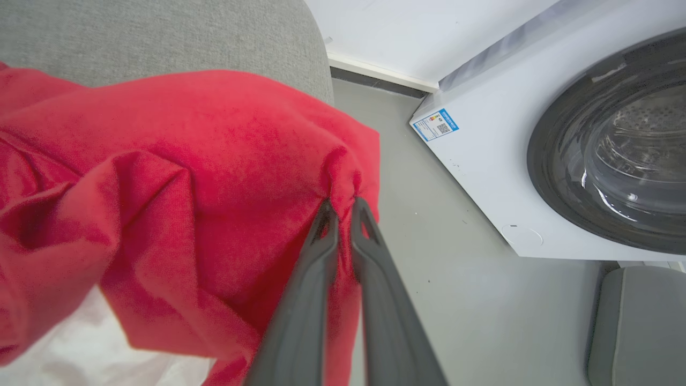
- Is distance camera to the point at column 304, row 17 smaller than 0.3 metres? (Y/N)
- Y
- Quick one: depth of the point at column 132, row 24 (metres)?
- Relative to the camera, the point at column 132, row 24 sits at a depth of 0.156 metres.
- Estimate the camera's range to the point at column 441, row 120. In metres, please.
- Seen from the camera, the point at column 441, row 120 lies at a depth of 0.678 metres.
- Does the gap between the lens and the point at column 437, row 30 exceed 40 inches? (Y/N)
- N
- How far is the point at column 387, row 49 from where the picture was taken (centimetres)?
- From the lens, the point at column 387, row 49 is about 56.8 centimetres away.
